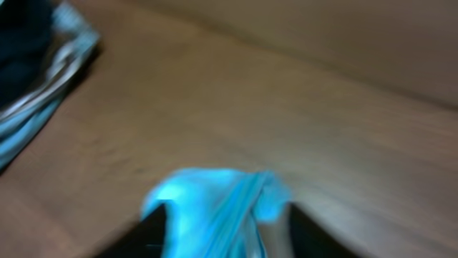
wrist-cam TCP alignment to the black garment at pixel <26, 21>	Left by 0.279 meters, then up by 0.073 meters
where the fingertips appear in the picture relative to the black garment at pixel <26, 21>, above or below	Below
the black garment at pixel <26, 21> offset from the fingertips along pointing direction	0.276 meters
